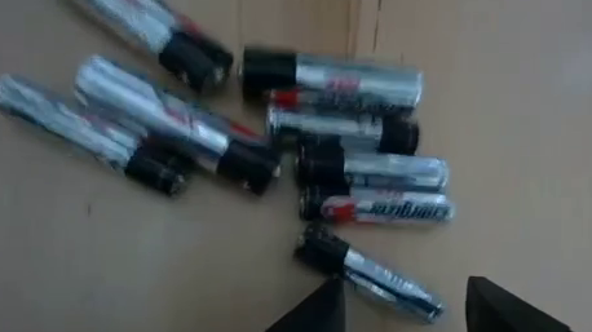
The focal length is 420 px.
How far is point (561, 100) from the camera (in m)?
0.15
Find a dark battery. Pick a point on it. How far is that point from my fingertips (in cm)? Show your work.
Where the fingertips would meet: pixel (398, 297), depth ≈ 10.9 cm
Dark battery: pixel (358, 132), depth ≈ 11.5 cm
Forward = object depth - fingertip depth = 11.5 - 10.9 = 0.6 cm
Right of the fingertips ≈ -1.0 cm
Down from the fingertips ≈ -4.4 cm
Straight-line distance = sqrt(forward^2 + right^2 + down^2) = sqrt(0.6^2 + (-1.0)^2 + (-4.4)^2) = 4.6 cm
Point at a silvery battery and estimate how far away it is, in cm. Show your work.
Location: (229, 151)
Edges: (78, 76), (277, 175)
Apparent size = sqrt((277 - 78)^2 + (175 - 76)^2) = 222 px
Physical size ≈ 5.1 cm
Distance from the camera = focal length * physical size / apparent size = 420 * 5.1 / 222 = 9.6 cm
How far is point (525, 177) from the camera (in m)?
0.14
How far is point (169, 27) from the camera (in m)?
0.10
